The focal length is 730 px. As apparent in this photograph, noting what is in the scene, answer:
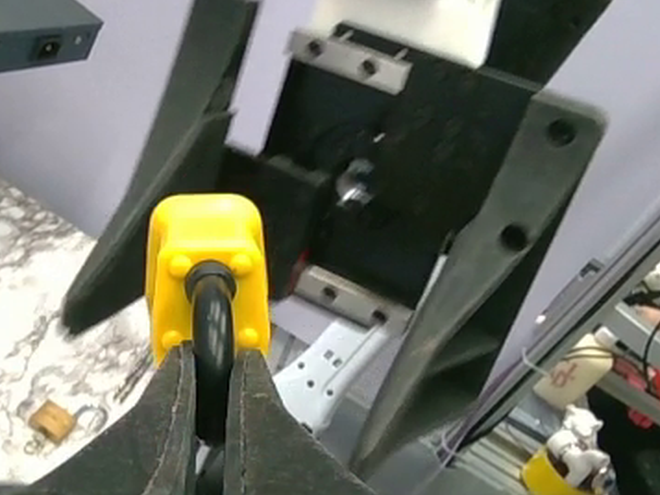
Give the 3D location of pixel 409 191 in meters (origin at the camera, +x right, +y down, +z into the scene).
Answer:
(0.026, -0.018, 0.245)

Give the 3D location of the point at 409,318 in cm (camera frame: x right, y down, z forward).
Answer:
(2.7, 2.5, 25.6)

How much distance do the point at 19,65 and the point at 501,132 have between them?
1.636 ft

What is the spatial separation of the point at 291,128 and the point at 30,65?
0.443 m

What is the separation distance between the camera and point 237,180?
0.258 meters

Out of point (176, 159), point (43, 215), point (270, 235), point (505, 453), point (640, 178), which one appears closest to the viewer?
point (176, 159)

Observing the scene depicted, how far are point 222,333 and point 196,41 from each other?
0.129 meters

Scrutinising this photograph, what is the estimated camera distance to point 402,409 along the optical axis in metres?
0.191

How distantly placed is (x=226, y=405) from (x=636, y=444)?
1.751 metres

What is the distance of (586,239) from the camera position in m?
0.847

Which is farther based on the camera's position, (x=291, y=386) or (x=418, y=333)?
(x=291, y=386)

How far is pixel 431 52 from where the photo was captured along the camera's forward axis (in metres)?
0.238

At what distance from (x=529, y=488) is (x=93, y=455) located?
40.08 inches

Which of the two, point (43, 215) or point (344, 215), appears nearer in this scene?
point (344, 215)

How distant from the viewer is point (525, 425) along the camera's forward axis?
1.128 m

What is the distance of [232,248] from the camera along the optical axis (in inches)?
5.95

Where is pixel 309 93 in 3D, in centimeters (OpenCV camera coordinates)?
(-0.8, -5.4, 25.7)

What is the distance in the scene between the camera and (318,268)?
0.270m

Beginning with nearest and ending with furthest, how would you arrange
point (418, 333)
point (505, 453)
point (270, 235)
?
1. point (418, 333)
2. point (270, 235)
3. point (505, 453)

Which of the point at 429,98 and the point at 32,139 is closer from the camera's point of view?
the point at 429,98

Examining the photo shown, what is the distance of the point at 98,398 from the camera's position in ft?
2.385

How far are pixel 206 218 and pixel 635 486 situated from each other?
1685 millimetres

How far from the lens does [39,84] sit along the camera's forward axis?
2.923 ft
